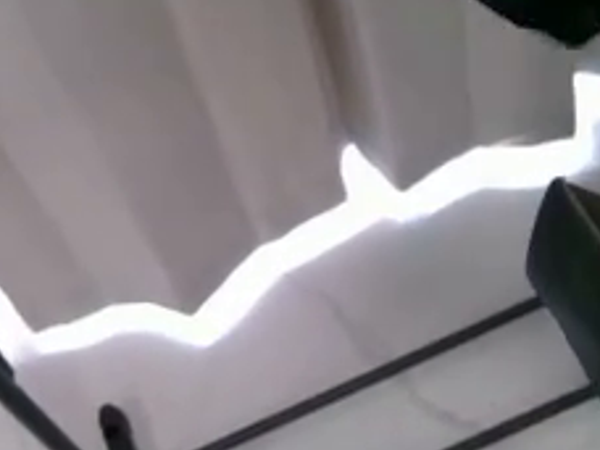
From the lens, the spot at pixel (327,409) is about 4.0 ft away.
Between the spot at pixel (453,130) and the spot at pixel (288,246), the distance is 1.1 ft.
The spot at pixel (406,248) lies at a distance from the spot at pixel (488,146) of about 0.8 ft.
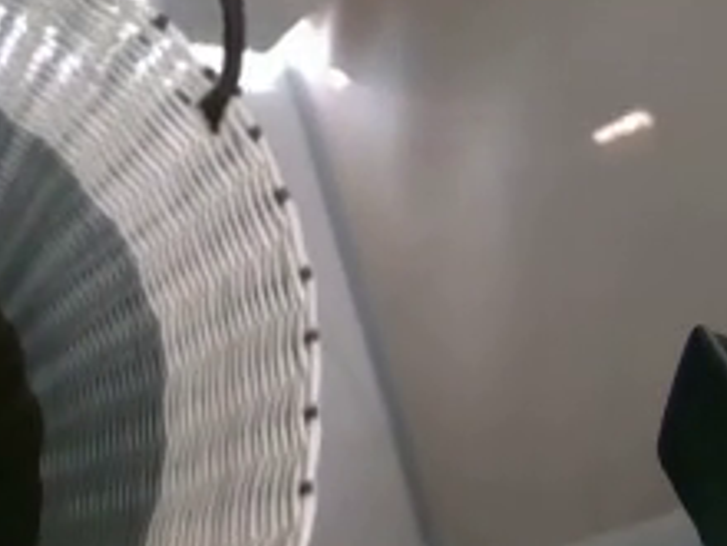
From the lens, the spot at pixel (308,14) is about 4.5 ft away.
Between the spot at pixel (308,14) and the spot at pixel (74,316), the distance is 2.4 ft.
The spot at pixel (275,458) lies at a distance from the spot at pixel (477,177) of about 2.5 ft.
